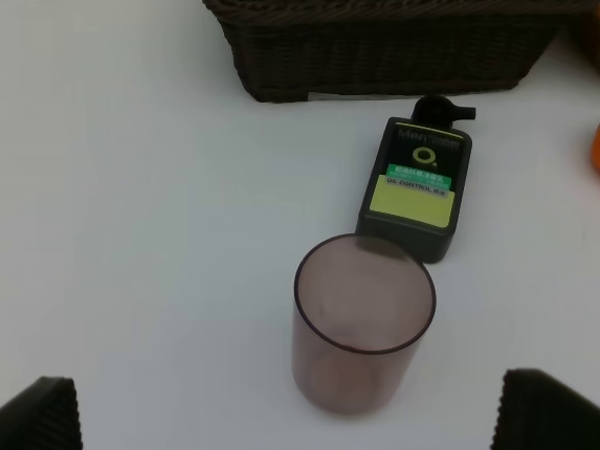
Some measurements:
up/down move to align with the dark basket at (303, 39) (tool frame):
up 3 cm
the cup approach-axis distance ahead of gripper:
22 cm
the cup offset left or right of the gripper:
right 5 cm
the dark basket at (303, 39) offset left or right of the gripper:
right 2 cm
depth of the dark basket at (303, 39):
47 cm
